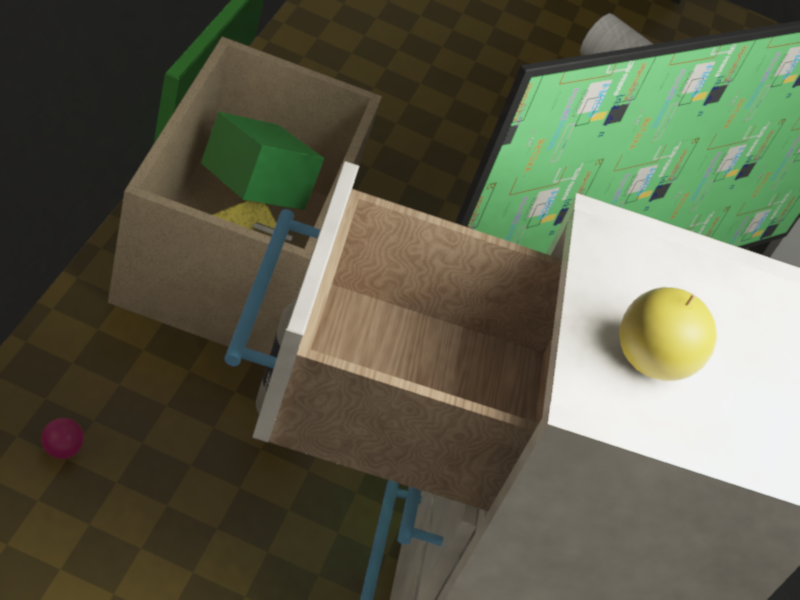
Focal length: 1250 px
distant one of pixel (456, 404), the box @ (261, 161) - The box @ (261, 161).
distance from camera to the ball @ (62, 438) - 4 feet.
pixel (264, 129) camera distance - 5 feet.
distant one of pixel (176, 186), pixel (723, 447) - Pixel (176, 186).
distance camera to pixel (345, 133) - 5 feet.
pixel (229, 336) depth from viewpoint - 4 feet.
